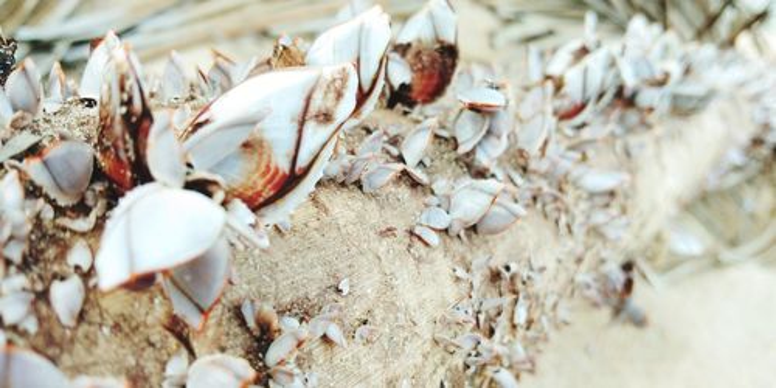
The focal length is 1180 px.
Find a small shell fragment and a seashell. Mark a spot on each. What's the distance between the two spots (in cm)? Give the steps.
Small shell fragment: pixel (67, 298), depth ≈ 23.1 cm
Seashell: pixel (273, 135), depth ≈ 24.3 cm
Gap in the image plane ≈ 5.1 cm
Depth gap = 24.3 - 23.1 = 1.2 cm
Total distance = √(gap in the image plane² + depth gap²) = √(5.1² + 1.2²) = 5.2 cm
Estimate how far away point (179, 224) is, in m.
0.218
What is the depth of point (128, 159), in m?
0.236
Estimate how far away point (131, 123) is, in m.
0.233
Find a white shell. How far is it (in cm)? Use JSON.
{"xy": [155, 233], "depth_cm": 21.6}
